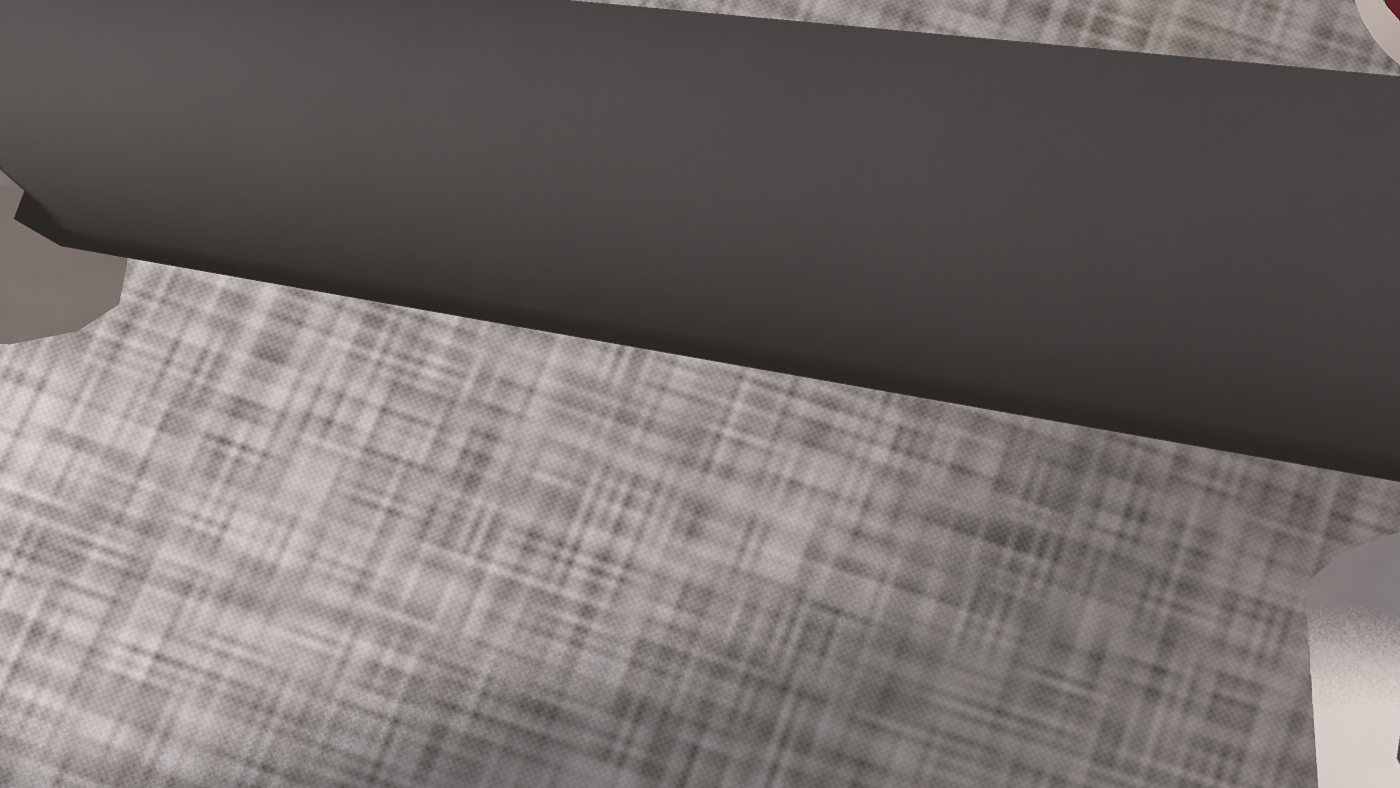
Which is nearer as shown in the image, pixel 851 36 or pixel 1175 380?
pixel 1175 380

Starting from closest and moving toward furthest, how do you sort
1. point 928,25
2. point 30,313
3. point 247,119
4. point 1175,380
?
point 1175,380, point 247,119, point 30,313, point 928,25

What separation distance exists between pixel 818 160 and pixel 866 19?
35.6cm

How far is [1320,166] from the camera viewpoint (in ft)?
1.209

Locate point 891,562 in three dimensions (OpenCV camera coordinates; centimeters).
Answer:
(4.4, 3.9, 69.6)

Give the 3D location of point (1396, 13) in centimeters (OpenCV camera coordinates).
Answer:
(17.1, -9.3, 74.4)

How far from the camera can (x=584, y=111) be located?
1.423 ft

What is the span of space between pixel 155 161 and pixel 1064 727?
280 mm

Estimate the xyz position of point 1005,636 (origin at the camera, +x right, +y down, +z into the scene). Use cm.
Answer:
(6.9, 5.5, 68.9)

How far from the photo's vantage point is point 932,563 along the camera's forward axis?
696mm

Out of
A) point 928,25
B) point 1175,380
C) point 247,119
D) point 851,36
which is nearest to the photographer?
point 1175,380

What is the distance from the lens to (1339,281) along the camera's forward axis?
363mm

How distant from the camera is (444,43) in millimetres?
456

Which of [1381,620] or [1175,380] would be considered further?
[1381,620]

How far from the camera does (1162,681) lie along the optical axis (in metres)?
0.685

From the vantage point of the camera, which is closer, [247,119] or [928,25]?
[247,119]

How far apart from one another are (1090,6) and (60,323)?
0.309 metres

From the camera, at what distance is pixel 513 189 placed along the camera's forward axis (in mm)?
440

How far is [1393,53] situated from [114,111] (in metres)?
0.379

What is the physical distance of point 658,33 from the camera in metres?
0.439

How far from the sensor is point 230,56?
1.566 ft

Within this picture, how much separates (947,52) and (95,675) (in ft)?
1.098

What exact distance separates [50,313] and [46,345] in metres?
0.166
